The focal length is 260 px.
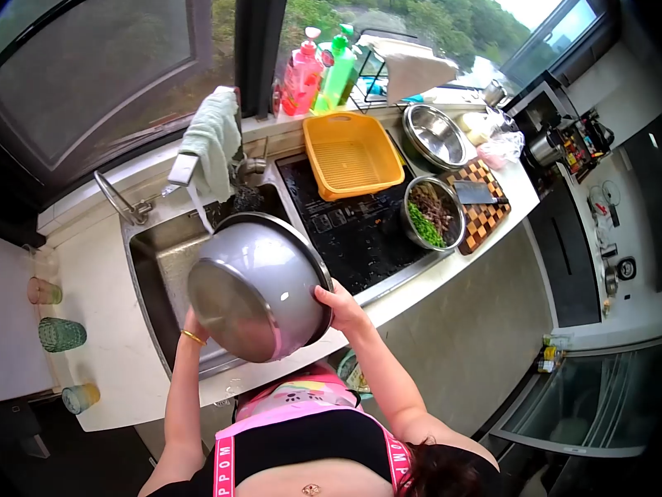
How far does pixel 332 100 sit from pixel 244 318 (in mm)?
616

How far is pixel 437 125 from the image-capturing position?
792 mm

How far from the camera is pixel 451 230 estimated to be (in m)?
0.766

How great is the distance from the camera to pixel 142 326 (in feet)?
1.558

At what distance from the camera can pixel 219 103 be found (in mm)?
299

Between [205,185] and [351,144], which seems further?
[351,144]

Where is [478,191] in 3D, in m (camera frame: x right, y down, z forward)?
(0.564, -0.211, 0.832)

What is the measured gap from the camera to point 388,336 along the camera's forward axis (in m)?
1.387

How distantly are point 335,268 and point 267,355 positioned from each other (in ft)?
1.115

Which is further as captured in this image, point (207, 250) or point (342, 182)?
point (342, 182)

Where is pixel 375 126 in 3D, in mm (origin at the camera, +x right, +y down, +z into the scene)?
(138, -360, 688)

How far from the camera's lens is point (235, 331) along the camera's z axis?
1.179 feet

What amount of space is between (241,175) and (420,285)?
0.589 m

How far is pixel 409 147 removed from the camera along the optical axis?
82.7cm

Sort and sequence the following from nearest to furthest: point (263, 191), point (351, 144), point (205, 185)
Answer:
point (205, 185)
point (263, 191)
point (351, 144)

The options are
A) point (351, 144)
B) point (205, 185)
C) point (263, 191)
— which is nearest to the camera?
point (205, 185)

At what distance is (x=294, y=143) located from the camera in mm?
693

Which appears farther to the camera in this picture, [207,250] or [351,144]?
[351,144]

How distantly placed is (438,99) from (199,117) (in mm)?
937

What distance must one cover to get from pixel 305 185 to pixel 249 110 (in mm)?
263

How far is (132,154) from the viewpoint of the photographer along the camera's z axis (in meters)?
0.459

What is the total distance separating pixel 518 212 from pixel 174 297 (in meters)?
1.386

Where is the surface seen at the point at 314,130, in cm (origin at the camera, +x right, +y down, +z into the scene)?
(-4.6, -34.4, 68.8)
